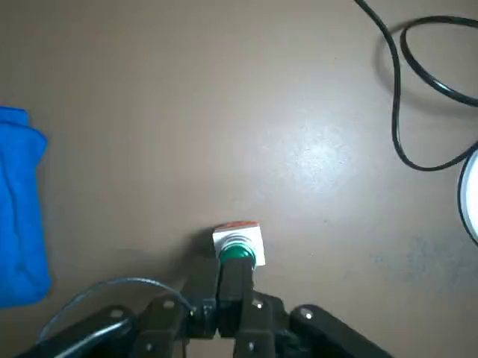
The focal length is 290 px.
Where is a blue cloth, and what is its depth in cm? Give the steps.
Pixel: (24, 268)
Edges: (25, 112), (25, 303)
Apparent size = 303 - 112 = 191 px
Actual size ≈ 17.1 cm
Depth = focal length × actual size / apparent size = 290 × 17.1 / 191 = 26.0 cm
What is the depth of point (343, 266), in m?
0.266
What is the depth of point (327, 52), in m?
0.256
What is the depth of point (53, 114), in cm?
26.2
